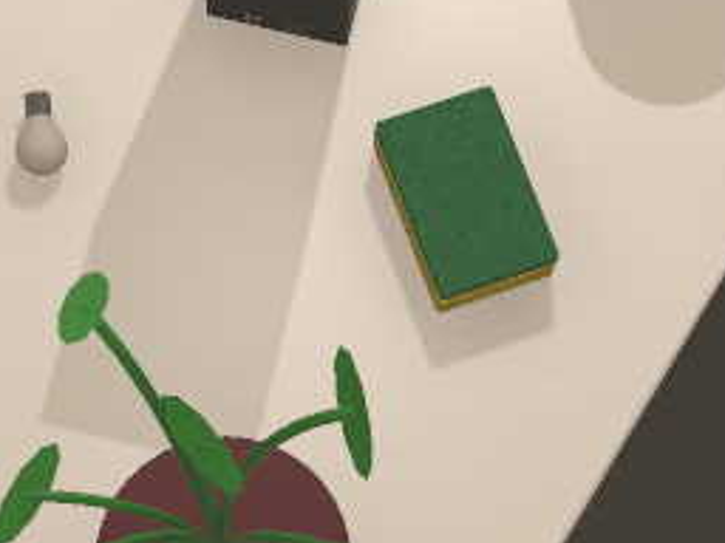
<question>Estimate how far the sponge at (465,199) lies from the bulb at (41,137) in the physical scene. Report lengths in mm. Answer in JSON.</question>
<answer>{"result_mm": 189}</answer>
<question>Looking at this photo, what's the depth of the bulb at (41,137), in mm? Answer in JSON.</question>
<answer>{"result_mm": 944}</answer>
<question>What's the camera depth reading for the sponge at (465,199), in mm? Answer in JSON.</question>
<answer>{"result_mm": 937}</answer>
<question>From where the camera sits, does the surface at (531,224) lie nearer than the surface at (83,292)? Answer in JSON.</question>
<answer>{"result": false}</answer>
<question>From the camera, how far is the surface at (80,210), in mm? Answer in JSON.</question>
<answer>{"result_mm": 959}</answer>
